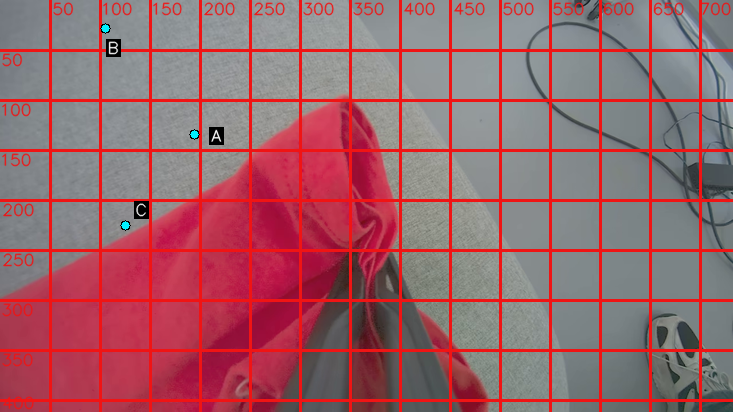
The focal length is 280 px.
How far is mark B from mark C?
The 3D distance between mark B and mark C comes to 17.4 cm.
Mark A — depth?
The camera sees mark A at a depth of 18.8 cm.
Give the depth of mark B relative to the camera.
From where the picture was taken, mark B is about 21.7 cm away.
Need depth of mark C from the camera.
Mark C has a depth from the camera of 16.9 cm.
